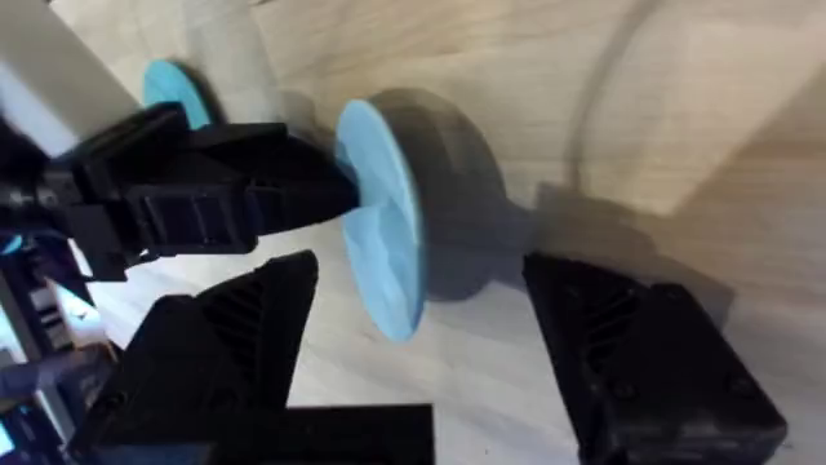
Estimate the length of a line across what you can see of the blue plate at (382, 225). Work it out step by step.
Actual size ≈ 10.8 cm
Opposite edges: (370, 105), (395, 339)
Apparent size = √((395 - 370)² + (339 - 105)²) = 235 px
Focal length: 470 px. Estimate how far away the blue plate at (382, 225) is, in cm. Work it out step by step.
Distance = focal length · actual size / apparent size = 470 · 10.8 / 235 = 21.6 cm
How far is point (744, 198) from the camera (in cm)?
14.6
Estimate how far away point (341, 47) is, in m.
0.237
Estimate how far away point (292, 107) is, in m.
0.282
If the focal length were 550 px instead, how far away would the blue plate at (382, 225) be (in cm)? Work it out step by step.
Distance = focal length · actual size / apparent size = 550 · 10.8 / 235 = 25.3 cm
